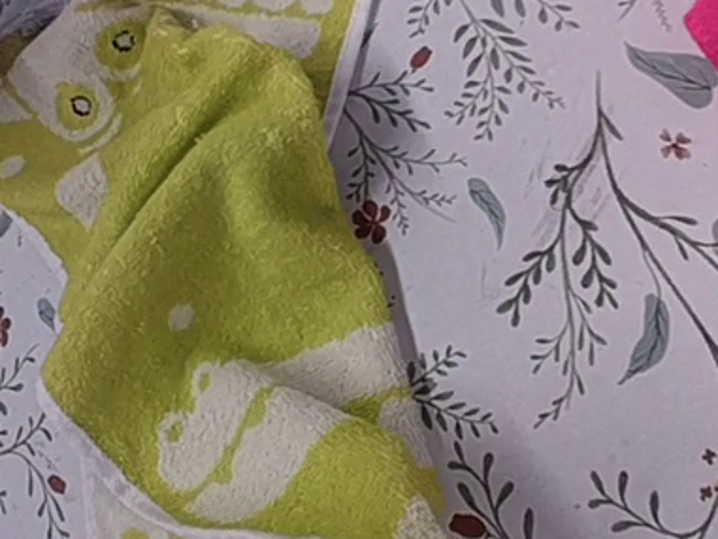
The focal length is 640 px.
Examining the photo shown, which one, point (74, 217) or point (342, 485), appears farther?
point (74, 217)

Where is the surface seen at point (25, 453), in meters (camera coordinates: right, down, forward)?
(-0.146, 0.078, 0.246)

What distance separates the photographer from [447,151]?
0.685ft

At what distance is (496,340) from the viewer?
190 millimetres

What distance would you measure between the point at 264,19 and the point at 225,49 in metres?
0.05

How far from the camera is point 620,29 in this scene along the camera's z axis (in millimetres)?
197

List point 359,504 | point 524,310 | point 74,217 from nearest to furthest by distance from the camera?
point 359,504 < point 524,310 < point 74,217

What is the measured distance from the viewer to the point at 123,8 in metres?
0.25

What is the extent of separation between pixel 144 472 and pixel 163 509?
0.047 ft

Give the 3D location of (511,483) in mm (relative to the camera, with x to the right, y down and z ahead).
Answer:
(45, 63, 178)

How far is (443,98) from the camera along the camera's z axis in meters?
0.21

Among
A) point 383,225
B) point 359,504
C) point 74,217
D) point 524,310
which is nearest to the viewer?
point 359,504

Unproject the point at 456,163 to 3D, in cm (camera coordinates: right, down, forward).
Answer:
(3.2, -3.5, 20.7)

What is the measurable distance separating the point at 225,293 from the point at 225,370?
25 mm

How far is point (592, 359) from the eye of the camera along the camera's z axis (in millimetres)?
178

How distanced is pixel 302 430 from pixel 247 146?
8.7 cm

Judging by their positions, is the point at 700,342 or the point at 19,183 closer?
the point at 700,342

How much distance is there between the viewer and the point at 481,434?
185mm

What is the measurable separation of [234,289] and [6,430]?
14.4cm

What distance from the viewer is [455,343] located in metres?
0.19

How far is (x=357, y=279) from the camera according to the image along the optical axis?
200 millimetres

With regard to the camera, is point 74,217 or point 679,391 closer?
point 679,391

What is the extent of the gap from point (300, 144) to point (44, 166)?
0.441ft
